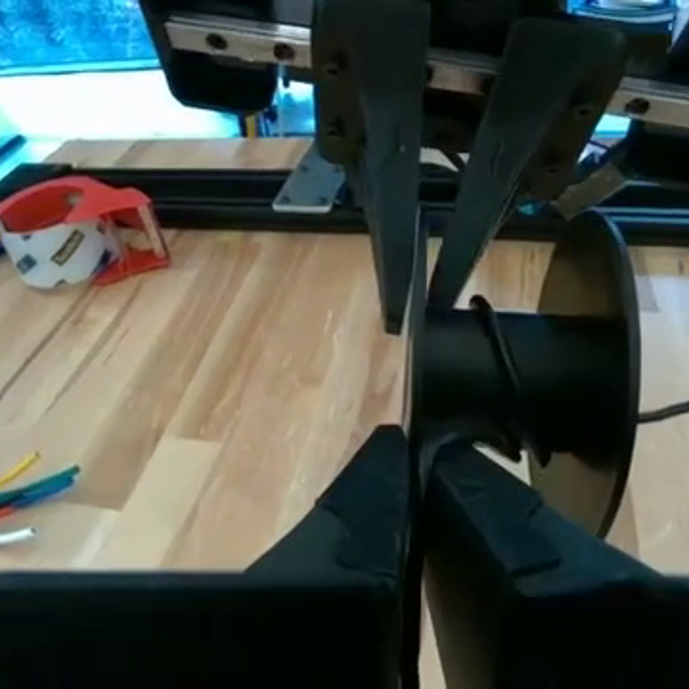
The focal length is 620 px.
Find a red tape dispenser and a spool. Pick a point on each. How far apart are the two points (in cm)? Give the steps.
Red tape dispenser: pixel (77, 228), depth ≈ 48.2 cm
Spool: pixel (554, 410), depth ≈ 14.4 cm
Offset in the image plane ≈ 27.8 cm
Depth offset = 48.2 - 14.4 = 33.8 cm
Straight-line distance = √(offset in the image plane² + depth offset²) = √(27.8² + 33.8²) = 43.8 cm
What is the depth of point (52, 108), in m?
3.330
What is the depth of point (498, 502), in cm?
7.2
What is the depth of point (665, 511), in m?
0.307
